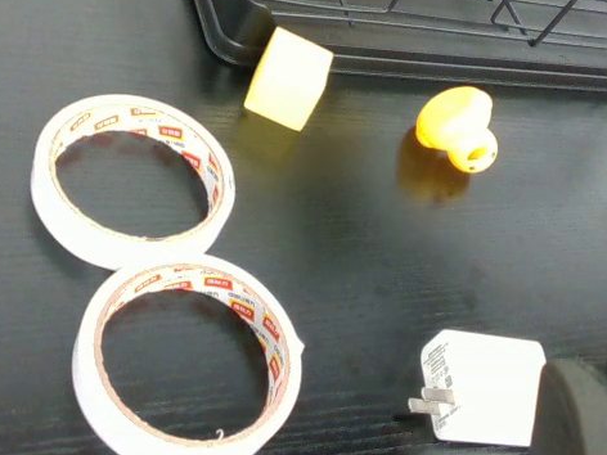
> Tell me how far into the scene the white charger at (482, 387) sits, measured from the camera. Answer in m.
0.363 m
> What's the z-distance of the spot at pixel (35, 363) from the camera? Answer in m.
0.324 m
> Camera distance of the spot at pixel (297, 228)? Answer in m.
0.423 m
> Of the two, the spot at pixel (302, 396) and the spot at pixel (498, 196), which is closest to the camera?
the spot at pixel (302, 396)
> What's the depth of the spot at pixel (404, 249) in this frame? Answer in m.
0.443 m
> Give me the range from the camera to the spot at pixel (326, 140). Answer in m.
0.472 m
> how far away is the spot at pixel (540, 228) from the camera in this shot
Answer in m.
0.499 m
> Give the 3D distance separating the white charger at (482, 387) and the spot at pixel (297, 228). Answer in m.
0.128 m
